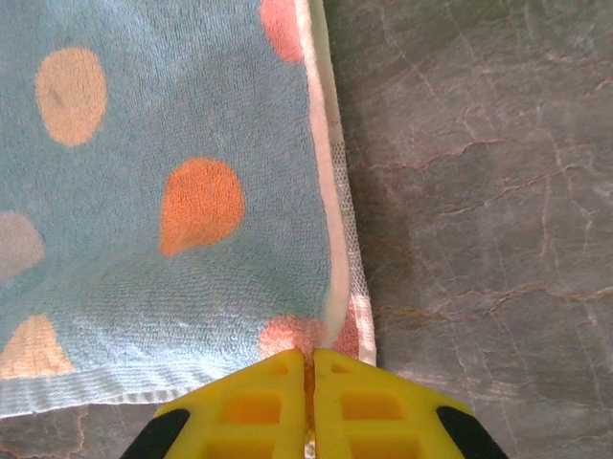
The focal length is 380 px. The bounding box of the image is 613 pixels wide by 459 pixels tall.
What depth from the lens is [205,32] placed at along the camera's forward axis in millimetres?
143

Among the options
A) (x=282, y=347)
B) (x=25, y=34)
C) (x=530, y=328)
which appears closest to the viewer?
(x=282, y=347)

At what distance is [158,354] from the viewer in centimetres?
12.3

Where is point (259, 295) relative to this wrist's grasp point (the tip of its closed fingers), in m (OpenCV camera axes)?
(-0.016, -0.014, 0.021)

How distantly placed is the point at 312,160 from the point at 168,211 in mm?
67

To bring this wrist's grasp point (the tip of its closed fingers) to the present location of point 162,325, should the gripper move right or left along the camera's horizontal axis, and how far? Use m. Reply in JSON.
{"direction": "left", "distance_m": 0.049}

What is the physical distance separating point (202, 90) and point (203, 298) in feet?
0.27

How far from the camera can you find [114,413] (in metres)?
0.20

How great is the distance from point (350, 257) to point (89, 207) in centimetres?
12.4

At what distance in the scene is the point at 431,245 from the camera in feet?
0.44

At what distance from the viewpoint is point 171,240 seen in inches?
5.95

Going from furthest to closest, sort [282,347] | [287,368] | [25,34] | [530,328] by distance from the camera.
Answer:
[25,34] → [530,328] → [282,347] → [287,368]

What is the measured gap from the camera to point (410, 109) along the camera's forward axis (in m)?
0.13

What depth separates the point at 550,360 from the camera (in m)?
0.12

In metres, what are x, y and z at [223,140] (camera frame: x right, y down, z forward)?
(-0.034, -0.033, 0.145)

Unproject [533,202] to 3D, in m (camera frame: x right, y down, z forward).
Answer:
(0.072, -0.008, 0.121)

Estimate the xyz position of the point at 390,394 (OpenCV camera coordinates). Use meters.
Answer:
(0.015, 0.032, 0.070)

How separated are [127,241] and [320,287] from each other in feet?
0.32

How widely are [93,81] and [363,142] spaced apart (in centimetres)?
12.3

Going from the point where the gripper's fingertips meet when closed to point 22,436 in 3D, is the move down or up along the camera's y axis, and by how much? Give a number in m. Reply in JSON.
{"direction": "down", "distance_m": 0.091}

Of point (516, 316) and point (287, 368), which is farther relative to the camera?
point (516, 316)

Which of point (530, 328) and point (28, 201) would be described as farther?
point (28, 201)

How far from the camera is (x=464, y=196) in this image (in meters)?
0.13

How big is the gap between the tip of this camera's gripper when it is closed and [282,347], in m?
0.01

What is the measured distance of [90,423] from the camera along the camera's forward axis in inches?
7.97

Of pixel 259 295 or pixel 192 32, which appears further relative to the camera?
pixel 192 32

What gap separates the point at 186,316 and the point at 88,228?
0.09 metres
